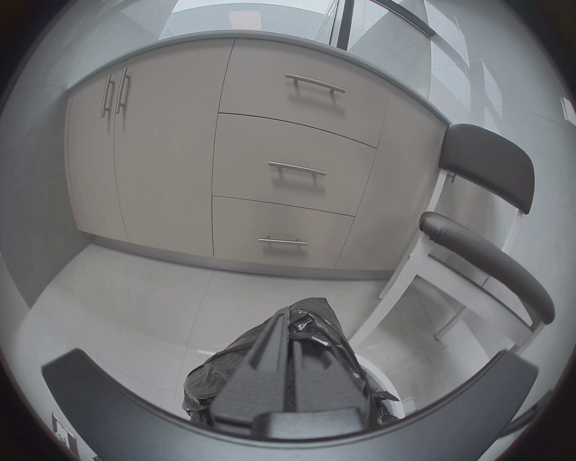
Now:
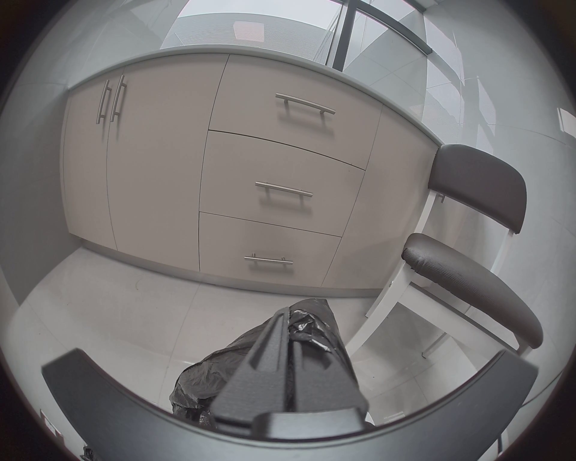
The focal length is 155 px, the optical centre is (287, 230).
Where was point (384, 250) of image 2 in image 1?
[397, 230]
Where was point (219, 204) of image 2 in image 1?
[232, 186]
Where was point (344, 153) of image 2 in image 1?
[356, 132]
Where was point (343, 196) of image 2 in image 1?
[355, 175]
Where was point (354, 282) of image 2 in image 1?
[367, 263]
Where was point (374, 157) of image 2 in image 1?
[385, 136]
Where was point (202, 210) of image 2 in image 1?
[215, 193]
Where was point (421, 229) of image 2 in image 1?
[433, 208]
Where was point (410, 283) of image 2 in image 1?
[429, 255]
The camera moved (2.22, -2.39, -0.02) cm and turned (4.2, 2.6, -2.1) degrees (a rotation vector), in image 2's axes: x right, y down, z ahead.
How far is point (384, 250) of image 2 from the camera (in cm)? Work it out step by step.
In image 1: (397, 230)
Lens distortion: too large to triangulate
Estimated depth ≈ 55.4 cm
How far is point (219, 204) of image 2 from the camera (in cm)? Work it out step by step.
In image 1: (232, 186)
Lens distortion: small
Without the rotation = (232, 186) rotated by (-4.2, -2.6, 2.1) degrees = (227, 195)
Disparity in y = 195 − 204 = -9 px, too small to triangulate
Estimated depth ≈ 40.7 cm
